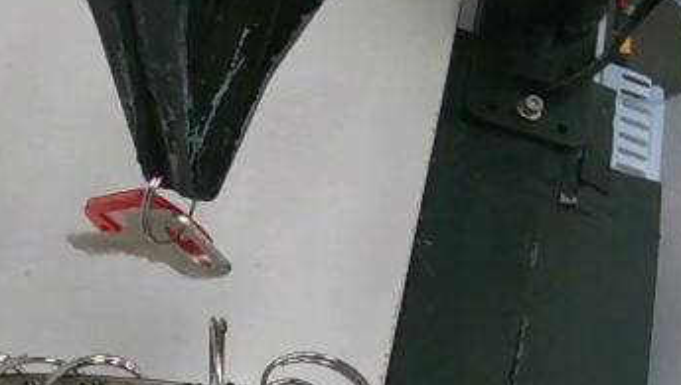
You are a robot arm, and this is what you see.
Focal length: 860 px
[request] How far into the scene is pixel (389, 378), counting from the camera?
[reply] 40.5 centimetres
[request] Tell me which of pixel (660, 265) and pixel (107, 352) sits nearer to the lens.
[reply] pixel (107, 352)
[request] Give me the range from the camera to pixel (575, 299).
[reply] 45.3 centimetres
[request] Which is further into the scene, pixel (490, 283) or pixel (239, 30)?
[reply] pixel (490, 283)
